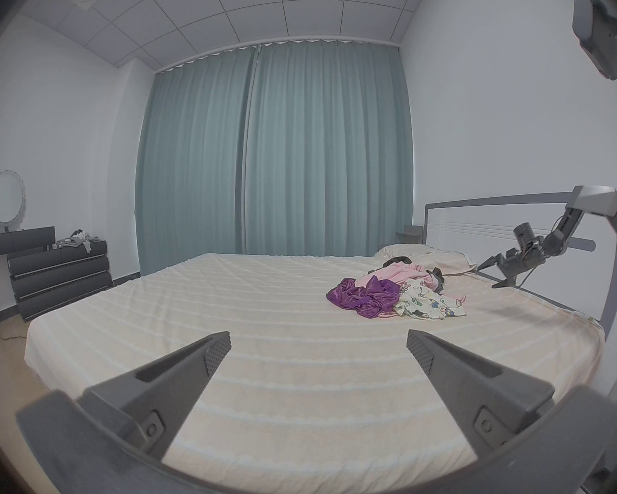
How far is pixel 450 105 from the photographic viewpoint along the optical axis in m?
0.947

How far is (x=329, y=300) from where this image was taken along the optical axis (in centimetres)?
69.9

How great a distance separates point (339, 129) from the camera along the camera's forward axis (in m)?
1.655

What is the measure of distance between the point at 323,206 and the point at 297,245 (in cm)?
45.2

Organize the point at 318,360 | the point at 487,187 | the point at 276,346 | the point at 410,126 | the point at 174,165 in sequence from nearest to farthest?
1. the point at 318,360
2. the point at 276,346
3. the point at 487,187
4. the point at 410,126
5. the point at 174,165

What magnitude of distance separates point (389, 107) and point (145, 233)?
3159 mm

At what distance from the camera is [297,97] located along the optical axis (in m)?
1.624

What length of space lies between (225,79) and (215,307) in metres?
2.439

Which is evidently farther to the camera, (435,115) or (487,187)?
(435,115)

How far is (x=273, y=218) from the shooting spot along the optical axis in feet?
5.931

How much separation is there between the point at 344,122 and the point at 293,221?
1.120 metres

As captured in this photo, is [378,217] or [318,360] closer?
[318,360]

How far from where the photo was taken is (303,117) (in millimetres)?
1653

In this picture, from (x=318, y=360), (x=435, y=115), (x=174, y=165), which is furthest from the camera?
(x=174, y=165)

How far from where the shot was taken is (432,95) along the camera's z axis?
45.05 inches

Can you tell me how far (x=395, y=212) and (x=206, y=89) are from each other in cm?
259.4

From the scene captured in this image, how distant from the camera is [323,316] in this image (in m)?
0.585

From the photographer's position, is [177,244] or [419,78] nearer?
[419,78]

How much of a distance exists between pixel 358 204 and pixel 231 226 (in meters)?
1.276

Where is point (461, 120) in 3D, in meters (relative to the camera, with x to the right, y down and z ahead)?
(1.034, -0.859, 0.889)

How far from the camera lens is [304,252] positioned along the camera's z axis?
1.838m

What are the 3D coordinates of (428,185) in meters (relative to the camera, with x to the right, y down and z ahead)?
(1.057, -0.537, 1.429)

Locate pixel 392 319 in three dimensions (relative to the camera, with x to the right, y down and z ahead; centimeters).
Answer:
(26.6, 23.1, 54.7)
